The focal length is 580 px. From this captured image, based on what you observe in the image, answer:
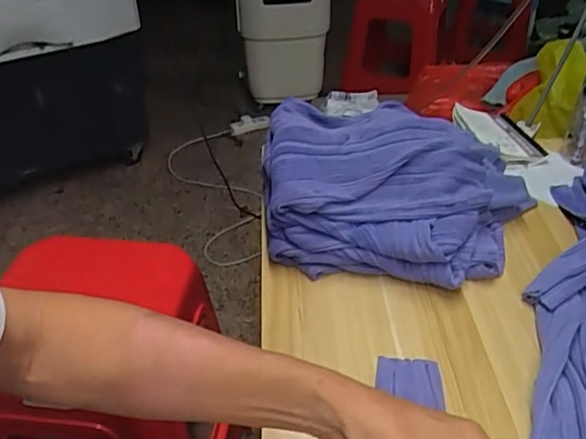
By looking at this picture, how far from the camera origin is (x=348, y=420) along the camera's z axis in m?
0.388

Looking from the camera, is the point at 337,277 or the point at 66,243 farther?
the point at 66,243

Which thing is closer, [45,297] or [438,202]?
[45,297]

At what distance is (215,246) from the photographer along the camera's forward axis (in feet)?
5.790

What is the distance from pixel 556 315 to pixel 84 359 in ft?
1.507

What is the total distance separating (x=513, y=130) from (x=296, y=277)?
468 mm

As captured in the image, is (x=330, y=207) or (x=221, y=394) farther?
(x=330, y=207)

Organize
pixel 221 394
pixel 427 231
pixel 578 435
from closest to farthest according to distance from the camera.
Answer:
pixel 221 394 → pixel 578 435 → pixel 427 231

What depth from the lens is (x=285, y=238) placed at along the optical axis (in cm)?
65.8

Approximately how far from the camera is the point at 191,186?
1.979m

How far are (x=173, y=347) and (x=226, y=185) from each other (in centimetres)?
156.9

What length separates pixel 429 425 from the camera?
39.0 centimetres

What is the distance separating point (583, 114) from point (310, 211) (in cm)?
43.8

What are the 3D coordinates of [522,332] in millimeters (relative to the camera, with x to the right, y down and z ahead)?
(236, 116, 594)

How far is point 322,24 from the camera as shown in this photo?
6.893ft

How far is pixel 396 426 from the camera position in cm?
38.3

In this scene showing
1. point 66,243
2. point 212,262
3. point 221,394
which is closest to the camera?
point 221,394

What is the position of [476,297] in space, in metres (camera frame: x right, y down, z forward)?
(0.203, 0.087, 0.640)

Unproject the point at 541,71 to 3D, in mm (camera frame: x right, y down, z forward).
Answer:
(473, -283, 1104)

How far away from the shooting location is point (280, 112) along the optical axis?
0.771 metres

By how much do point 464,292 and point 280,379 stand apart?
0.312 m

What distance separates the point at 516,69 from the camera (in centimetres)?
121.7

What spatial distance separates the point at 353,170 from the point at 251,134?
161.9 cm
